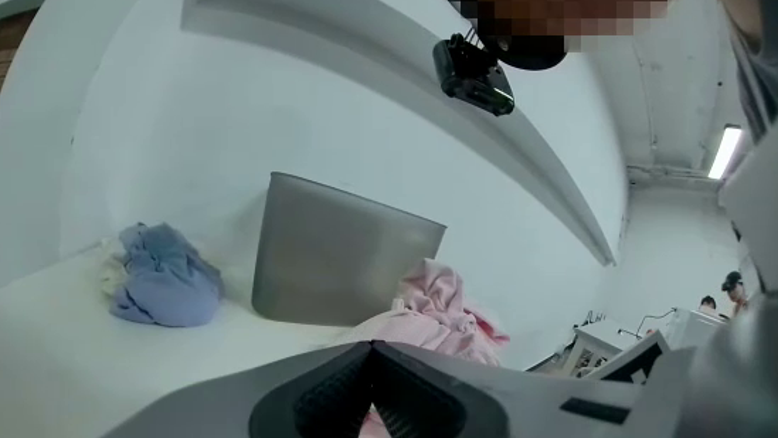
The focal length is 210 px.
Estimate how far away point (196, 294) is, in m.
0.26
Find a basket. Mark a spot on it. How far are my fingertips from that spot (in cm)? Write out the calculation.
Where the fingertips would meet: at (379, 337), depth: about 11.0 cm
Basket: at (340, 262), depth: about 35.4 cm
Ahead = object depth - fingertip depth = 35.4 - 11.0 = 24.4 cm
Right of the fingertips: about -4.9 cm
Down from the fingertips: about -1.4 cm
Straight-line distance = sqrt(ahead^2 + right^2 + down^2) = sqrt(24.4^2 + (-4.9)^2 + (-1.4)^2) = 24.9 cm
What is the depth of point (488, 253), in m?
0.85
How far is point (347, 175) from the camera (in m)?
0.56
